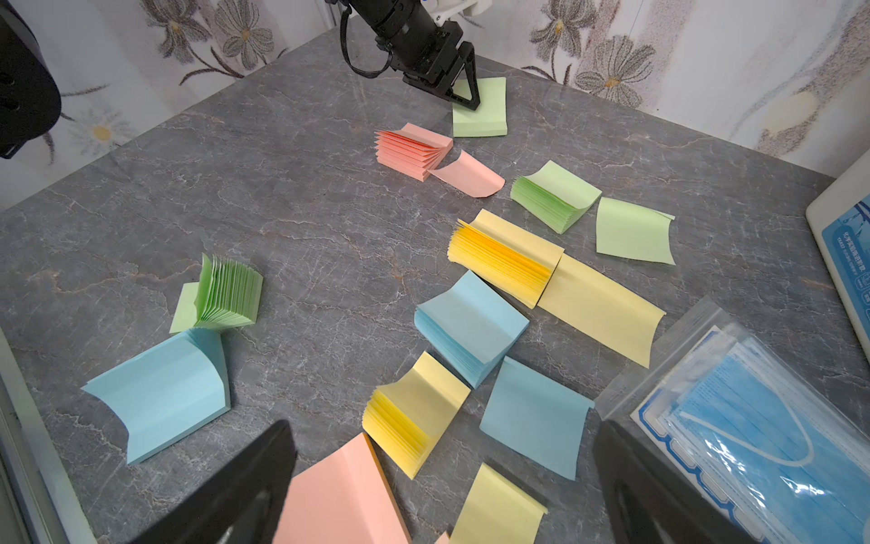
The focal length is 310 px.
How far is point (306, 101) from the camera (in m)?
0.536
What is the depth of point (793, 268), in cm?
32.2
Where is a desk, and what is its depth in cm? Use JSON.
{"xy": [306, 211], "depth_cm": 39.9}
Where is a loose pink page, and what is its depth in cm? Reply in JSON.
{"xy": [468, 174], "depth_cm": 41.4}
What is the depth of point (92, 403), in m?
0.288
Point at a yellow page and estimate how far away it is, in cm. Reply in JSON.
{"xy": [499, 508], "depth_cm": 22.7}
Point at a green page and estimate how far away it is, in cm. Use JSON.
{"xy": [633, 231], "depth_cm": 35.1}
